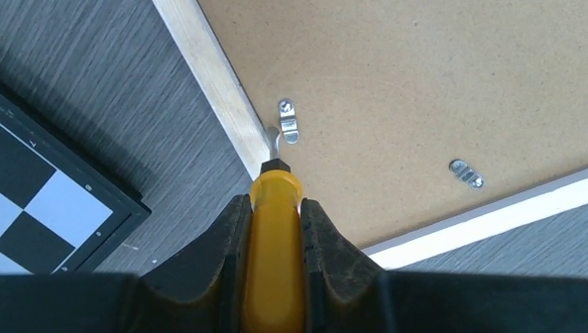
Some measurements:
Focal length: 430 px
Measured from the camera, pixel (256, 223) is 5 in away.
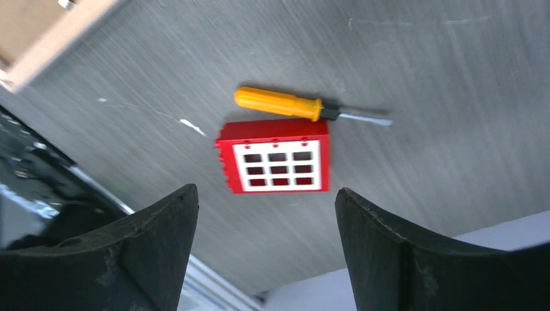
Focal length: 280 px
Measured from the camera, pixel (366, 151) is 11 in away.
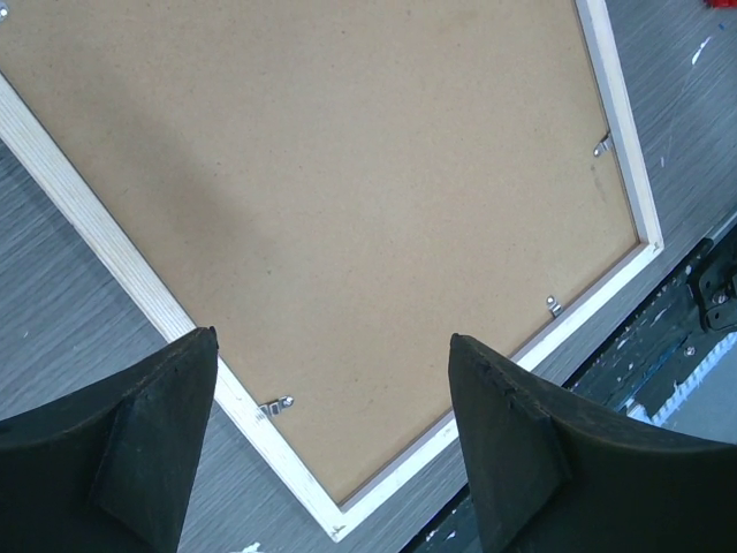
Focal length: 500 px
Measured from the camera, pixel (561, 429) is 3 in away.
